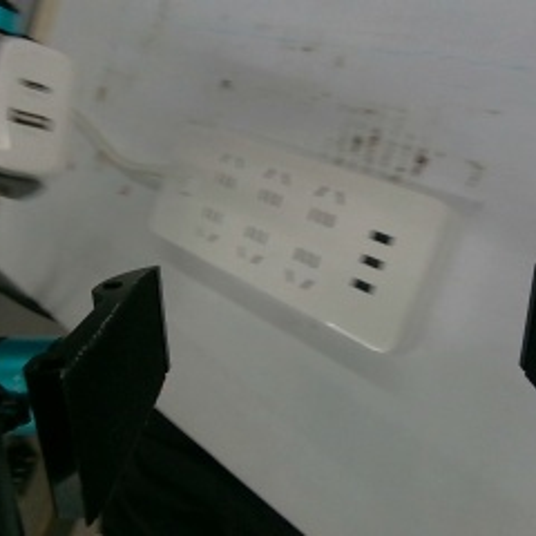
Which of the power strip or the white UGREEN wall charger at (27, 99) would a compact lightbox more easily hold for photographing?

the white UGREEN wall charger

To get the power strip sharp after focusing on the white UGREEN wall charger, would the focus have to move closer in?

no

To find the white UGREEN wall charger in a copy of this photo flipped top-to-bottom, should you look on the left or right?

left

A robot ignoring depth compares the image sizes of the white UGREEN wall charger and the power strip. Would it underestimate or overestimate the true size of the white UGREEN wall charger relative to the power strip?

overestimate

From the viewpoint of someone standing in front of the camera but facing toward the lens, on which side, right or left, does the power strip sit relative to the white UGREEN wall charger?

left

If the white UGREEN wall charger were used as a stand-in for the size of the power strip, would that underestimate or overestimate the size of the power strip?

underestimate

